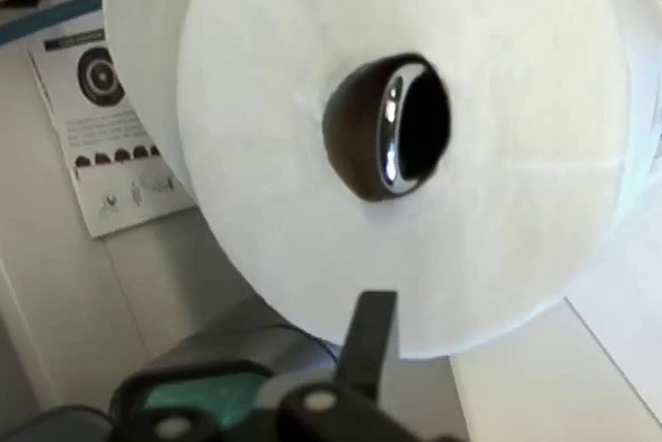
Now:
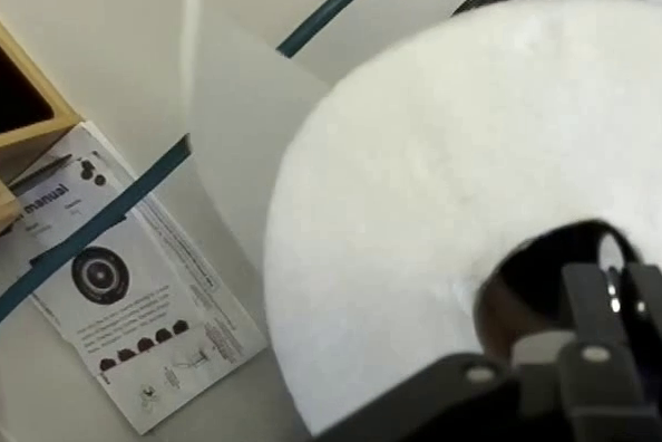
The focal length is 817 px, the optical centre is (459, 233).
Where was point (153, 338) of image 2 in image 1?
[130, 152]
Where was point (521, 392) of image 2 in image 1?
on the gripper
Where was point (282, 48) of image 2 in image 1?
out of view
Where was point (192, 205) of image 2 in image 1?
hidden
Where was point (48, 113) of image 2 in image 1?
out of view
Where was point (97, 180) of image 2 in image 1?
out of view
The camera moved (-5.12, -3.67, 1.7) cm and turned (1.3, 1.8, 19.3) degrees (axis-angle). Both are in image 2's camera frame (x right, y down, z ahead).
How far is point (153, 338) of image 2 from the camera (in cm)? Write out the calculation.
In image 1: (130, 152)
Lens distortion: small
Without the rotation = (130, 152) rotated by (-1.3, -1.8, -19.3) degrees = (95, 288)
Parallax in x = 95 - 153 = -58 px
Pixels from centre = 95 - 459 = -364 px
Depth = (focal length * move right - pixels from centre * move ahead) / parallax = (817 * (-5.12) - (-364) * 1.7) / (-58) = (-4183.04 - (-618.8)) / (-58) = -3564.24 / (-58) = 61.5 cm
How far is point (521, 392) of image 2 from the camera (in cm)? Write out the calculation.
In image 1: it moves with the camera, so can't triangulate
Depth ~ 12.3 cm
